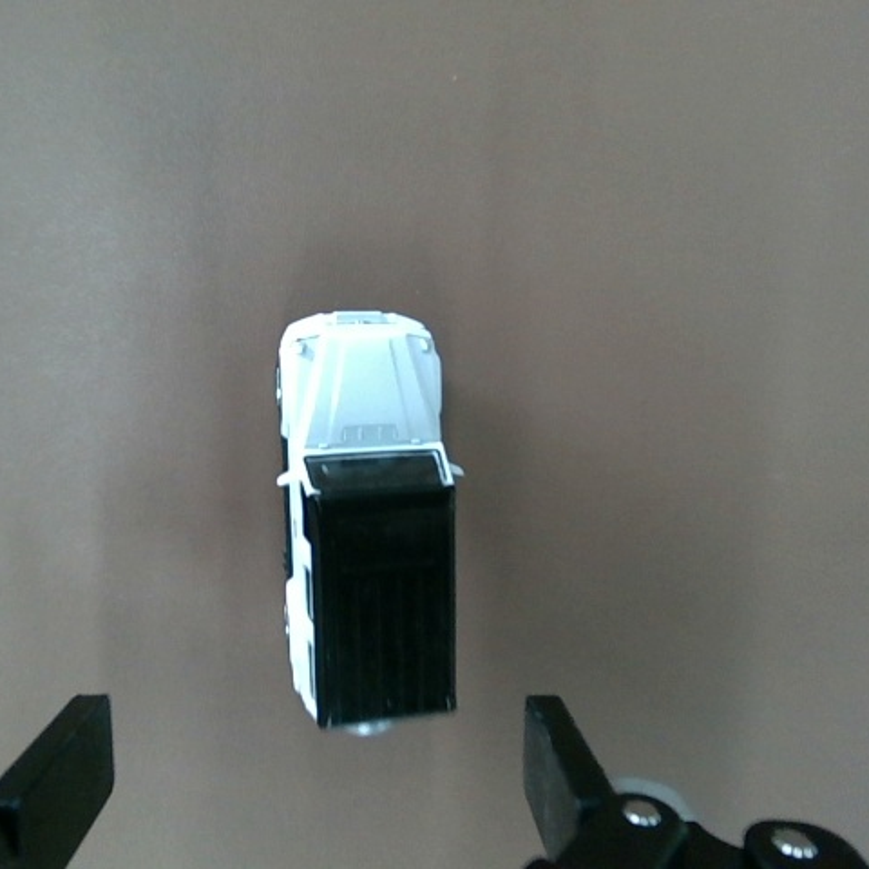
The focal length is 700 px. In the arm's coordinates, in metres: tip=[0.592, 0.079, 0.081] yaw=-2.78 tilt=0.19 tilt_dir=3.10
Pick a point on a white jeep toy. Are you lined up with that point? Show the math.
White jeep toy: pixel (368, 475)
Going straight down, the gripper lands at: (304, 636)
Gap right in the picture ≈ 0.020 m
Gap up in the picture ≈ 0.046 m
Picture right, in the arm's axes = (cos(yaw), sin(yaw)) = (cos(-2.78), sin(-2.78)) = (-0.935, -0.354)
Picture up, in the arm's axes = (-sin(yaw), cos(yaw)) = (0.354, -0.935)
Move = gap right * picture right + gap up * picture up = 0.020 * (-0.935, -0.354) + 0.046 * (0.354, -0.935) = (-0.002, -0.050) m
Target = tip + move = (0.592, 0.079) + (-0.002, -0.050) = (0.590, 0.029) m
Length of the move = sqrt((-0.002)^2 + (-0.050)^2) = 0.050 m
Lined up (within 0.02 m)? 0.050 >= 0.02, so no
